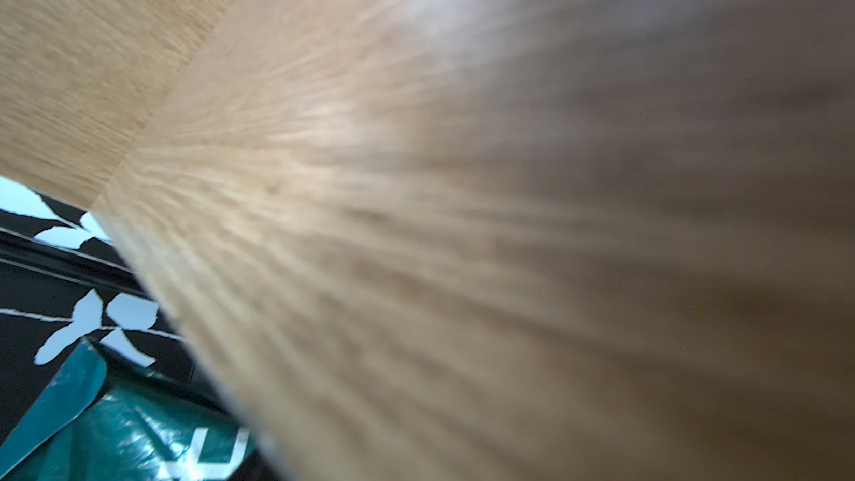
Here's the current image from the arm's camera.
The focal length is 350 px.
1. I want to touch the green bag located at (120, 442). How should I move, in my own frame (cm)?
Left 13.1 cm, down 5.4 cm and forward 2.3 cm.
